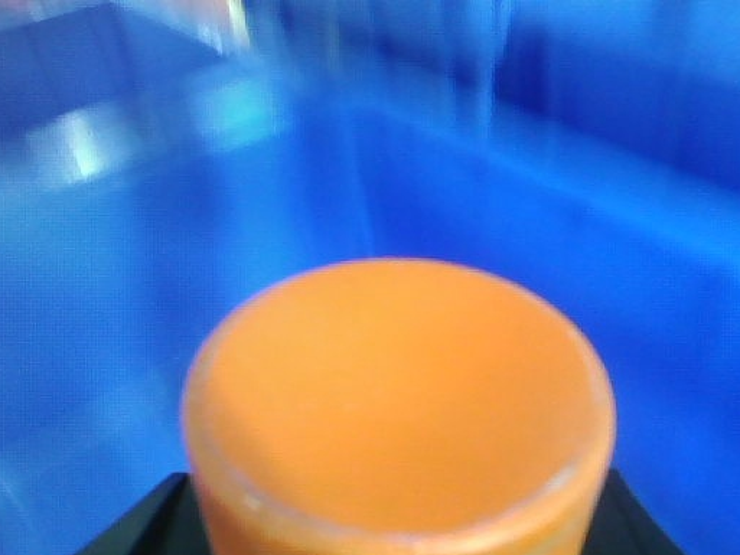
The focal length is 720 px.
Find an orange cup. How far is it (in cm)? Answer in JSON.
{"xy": [400, 418], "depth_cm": 7.9}
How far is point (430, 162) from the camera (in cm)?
36.0
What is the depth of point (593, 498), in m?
0.075
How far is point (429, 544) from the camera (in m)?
0.068
